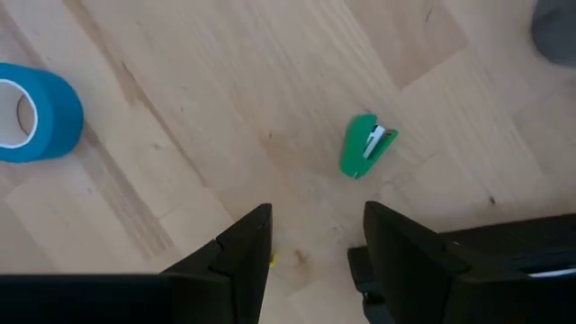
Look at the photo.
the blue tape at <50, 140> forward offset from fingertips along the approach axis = 8.1 centimeters
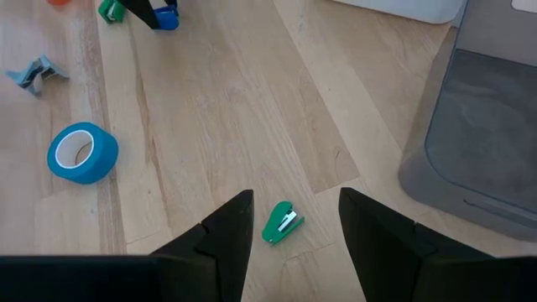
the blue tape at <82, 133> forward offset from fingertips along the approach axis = 18.0 centimeters
